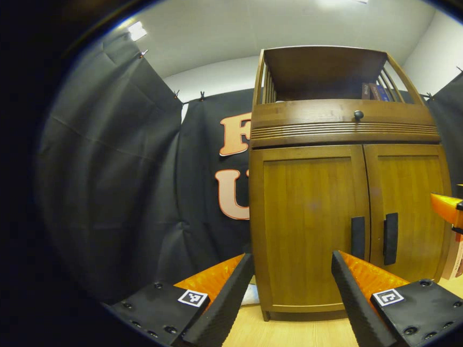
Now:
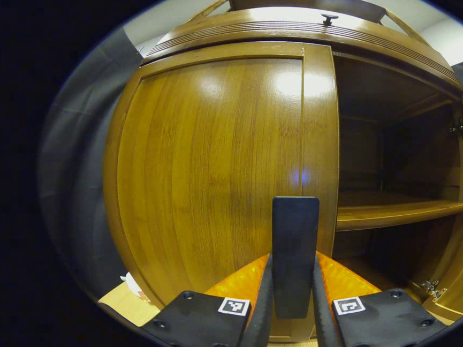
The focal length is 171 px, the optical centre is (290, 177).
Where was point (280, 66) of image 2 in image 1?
[343, 164]
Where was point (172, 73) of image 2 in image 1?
[289, 165]
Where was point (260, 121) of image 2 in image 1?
[340, 192]
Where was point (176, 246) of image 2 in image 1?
[304, 247]
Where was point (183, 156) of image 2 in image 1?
[310, 207]
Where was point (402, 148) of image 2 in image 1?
hidden
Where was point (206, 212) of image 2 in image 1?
[322, 229]
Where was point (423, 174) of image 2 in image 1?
hidden
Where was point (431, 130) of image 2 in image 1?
hidden
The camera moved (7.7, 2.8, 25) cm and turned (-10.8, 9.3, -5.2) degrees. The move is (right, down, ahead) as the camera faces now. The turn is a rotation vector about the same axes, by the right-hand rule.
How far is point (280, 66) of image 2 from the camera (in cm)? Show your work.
In image 1: (343, 164)
Lens distortion: too large to triangulate
Depth ≈ 13.9 cm
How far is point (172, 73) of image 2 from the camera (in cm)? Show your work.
In image 1: (289, 165)
Lens distortion: too large to triangulate
Depth ≈ 12.4 cm
